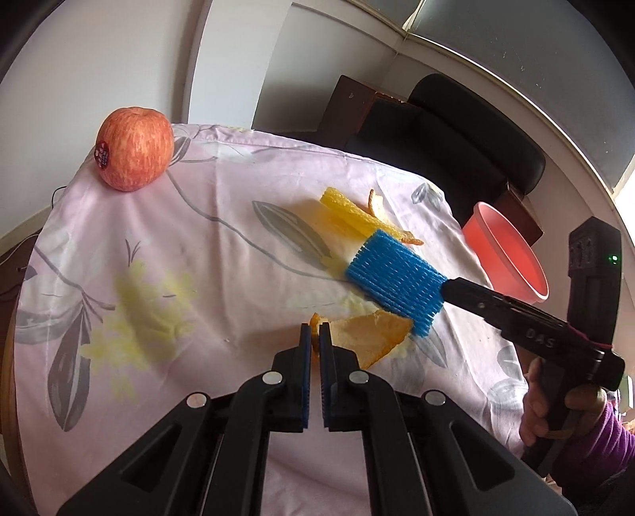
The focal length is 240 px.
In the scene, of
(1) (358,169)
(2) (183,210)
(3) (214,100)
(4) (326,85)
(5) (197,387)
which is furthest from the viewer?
(4) (326,85)

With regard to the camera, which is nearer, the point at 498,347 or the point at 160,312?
the point at 160,312

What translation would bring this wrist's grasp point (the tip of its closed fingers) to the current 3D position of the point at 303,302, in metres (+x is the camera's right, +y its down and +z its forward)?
(-0.009, -0.011, 0.044)

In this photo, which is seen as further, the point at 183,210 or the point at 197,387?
the point at 183,210

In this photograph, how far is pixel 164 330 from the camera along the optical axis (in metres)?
0.123

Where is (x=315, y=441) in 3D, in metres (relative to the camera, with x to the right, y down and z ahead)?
(0.000, 0.100, 0.118)

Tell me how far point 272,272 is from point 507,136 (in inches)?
51.76

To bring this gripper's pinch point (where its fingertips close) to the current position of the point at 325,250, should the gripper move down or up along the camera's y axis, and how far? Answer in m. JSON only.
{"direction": "up", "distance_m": 0.052}

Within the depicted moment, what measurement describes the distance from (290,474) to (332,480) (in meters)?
0.026

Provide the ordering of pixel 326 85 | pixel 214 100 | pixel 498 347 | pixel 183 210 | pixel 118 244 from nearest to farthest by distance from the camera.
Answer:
1. pixel 118 244
2. pixel 183 210
3. pixel 498 347
4. pixel 214 100
5. pixel 326 85

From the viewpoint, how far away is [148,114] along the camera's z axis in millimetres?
147

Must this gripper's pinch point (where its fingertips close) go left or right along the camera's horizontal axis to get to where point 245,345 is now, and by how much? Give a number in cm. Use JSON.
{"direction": "left", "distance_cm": 4.3}

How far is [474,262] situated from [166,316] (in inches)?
13.30

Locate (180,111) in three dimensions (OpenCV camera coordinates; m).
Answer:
(-0.502, -0.589, 0.666)

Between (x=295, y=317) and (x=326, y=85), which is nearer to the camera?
(x=295, y=317)

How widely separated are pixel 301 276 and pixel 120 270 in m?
0.138

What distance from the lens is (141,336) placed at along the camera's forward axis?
4.56 inches

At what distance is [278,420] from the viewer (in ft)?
0.216

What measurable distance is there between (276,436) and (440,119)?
1.365m

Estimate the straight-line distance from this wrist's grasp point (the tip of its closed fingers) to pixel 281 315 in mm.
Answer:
39

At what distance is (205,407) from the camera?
6.3 cm

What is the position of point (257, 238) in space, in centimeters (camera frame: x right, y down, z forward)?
(-4.7, -2.5, 19.3)

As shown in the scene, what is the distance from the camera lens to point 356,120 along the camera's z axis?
78.1 cm

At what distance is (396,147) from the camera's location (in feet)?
2.893

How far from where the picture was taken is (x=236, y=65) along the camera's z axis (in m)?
0.569

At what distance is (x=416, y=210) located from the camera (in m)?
0.315

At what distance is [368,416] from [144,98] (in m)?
0.984
